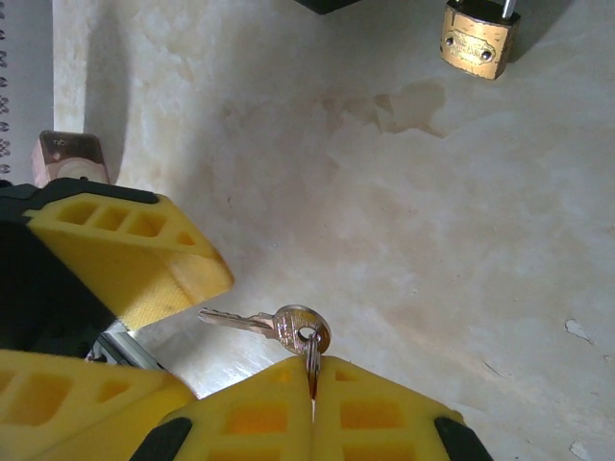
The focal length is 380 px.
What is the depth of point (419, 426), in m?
0.06
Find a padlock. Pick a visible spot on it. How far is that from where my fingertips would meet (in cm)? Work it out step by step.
Where the fingertips would meet: pixel (310, 377), depth ≈ 9.3 cm
Padlock: pixel (478, 38), depth ≈ 15.4 cm
Forward = object depth - fingertip depth = 15.4 - 9.3 = 6.1 cm
Right of the fingertips ≈ 6.9 cm
Down from the fingertips ≈ -11.6 cm
Straight-line distance = √(forward² + right² + down²) = √(6.1² + 6.9² + (-11.6)²) = 14.8 cm
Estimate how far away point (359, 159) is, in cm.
22.0
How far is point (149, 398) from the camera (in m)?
0.08
